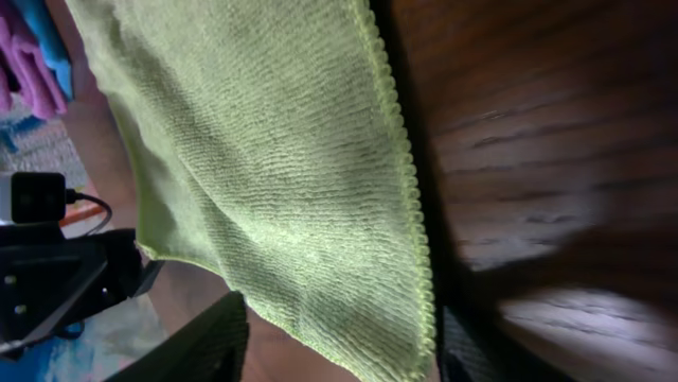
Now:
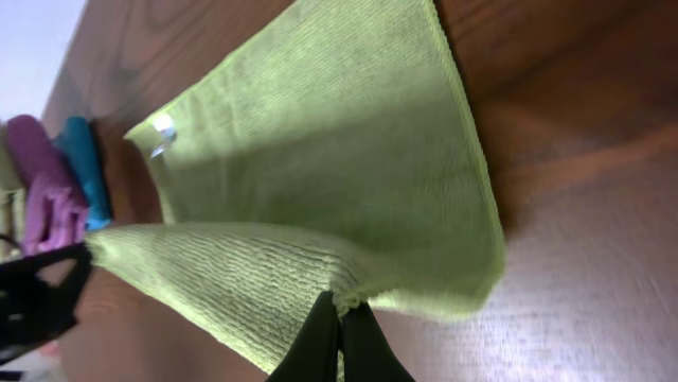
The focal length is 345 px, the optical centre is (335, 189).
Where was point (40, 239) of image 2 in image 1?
[9, 85]
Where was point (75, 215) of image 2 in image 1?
[29, 54]
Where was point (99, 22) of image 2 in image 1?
out of view
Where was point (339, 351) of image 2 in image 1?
on the gripper
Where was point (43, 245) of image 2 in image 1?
[18, 94]
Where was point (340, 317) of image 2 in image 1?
on the gripper
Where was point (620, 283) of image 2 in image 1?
out of view
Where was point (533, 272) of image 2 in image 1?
out of view
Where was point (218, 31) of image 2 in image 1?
out of view
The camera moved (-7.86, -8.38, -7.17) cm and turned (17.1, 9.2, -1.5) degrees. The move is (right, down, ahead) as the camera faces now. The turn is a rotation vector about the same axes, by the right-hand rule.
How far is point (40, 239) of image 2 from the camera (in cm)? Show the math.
In image 1: (9, 85)
Lens distortion: small
Without the rotation = (9, 85) rotated by (-17.1, -9.2, 1.5) degrees = (-90, 172)
Disparity in x = -90 − 40 = -130 px
Pixels from centre = -90 − 335 = -425 px
Depth = (focal length × move right − pixels from centre × move ahead) ÷ disparity = (345 × (-7.86) − (-425) × (-7.17)) ÷ (-130) = (-2711.7 − 3047.25) ÷ (-130) = -5758.95 ÷ (-130) = 44.3 cm
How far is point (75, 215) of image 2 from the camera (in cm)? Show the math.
In image 1: (29, 54)
Lens distortion: small
Without the rotation = (29, 54) rotated by (-17.1, -9.2, 1.5) degrees = (-53, 141)
Disparity in x = -53 − 75 = -128 px
Pixels from centre = -53 − 335 = -388 px
Depth = (focal length × move right − pixels from centre × move ahead) ÷ disparity = (345 × (-7.86) − (-388) × (-7.17)) ÷ (-128) = (-2711.7 − 2781.96) ÷ (-128) = -5493.66 ÷ (-128) = 42.9 cm
